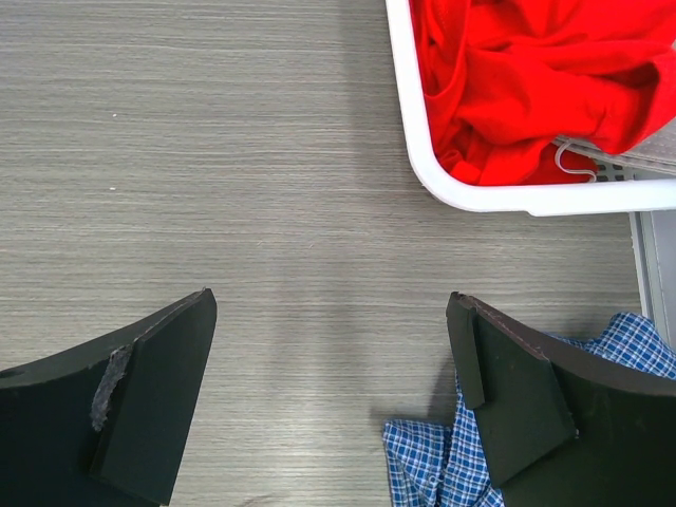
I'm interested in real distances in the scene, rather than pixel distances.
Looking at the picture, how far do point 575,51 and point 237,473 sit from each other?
0.329m

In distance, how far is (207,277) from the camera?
311 mm

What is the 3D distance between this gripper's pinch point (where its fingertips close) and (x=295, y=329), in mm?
162

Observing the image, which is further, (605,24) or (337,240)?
(337,240)

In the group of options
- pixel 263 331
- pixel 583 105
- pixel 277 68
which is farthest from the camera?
pixel 277 68

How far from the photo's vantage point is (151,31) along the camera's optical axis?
35.6 cm

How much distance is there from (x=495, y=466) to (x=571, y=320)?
0.243 m

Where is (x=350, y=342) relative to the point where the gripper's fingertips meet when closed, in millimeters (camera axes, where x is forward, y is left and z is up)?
(154, -10, -48)

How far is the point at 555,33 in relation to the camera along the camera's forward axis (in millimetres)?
228

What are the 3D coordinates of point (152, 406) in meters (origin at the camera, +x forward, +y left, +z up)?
(0.101, 0.046, -0.038)

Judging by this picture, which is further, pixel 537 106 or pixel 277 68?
pixel 277 68

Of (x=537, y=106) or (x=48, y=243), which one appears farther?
(x=48, y=243)

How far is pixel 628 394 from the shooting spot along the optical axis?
60 mm

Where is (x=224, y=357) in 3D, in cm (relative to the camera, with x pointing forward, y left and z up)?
(29.8, 8.3, -7.5)

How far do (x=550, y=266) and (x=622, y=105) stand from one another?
143 millimetres

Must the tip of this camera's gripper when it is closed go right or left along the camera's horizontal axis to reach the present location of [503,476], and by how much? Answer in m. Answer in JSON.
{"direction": "right", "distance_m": 0.045}

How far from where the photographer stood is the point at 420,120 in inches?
8.98

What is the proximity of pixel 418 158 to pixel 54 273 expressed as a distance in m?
0.278

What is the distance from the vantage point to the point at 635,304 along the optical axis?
0.316m

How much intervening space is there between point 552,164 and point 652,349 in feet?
0.431

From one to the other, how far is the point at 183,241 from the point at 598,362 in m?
0.291

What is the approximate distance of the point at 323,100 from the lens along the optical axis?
1.136ft

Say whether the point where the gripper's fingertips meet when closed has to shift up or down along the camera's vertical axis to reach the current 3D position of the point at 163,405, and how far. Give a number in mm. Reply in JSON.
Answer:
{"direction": "down", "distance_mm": 22}

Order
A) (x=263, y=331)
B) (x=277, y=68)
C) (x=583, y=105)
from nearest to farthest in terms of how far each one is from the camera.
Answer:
(x=583, y=105)
(x=263, y=331)
(x=277, y=68)

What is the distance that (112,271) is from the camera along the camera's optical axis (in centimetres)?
30.9

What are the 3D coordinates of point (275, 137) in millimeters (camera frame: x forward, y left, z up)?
(338, 53, 94)

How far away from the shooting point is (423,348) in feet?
0.997
